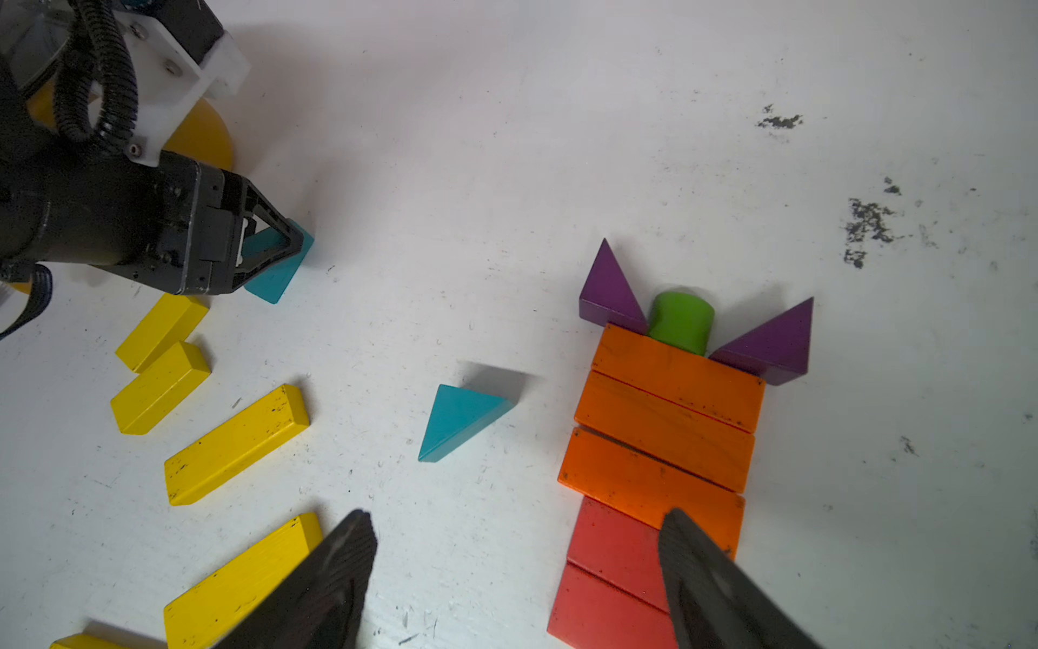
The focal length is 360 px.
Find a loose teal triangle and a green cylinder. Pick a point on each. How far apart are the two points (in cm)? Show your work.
Loose teal triangle: pixel (457, 418), depth ~ 20.2 cm
Green cylinder: pixel (681, 323), depth ~ 21.5 cm
Offset in the image plane ~ 13.9 cm
Depth offset = 21.5 - 20.2 = 1.3 cm
Distance = sqrt(offset in the image plane**2 + depth offset**2) = sqrt(13.9**2 + 1.3**2) = 14.0 cm
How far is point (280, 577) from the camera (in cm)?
20.3
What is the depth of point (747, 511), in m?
0.192
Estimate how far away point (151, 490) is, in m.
0.250
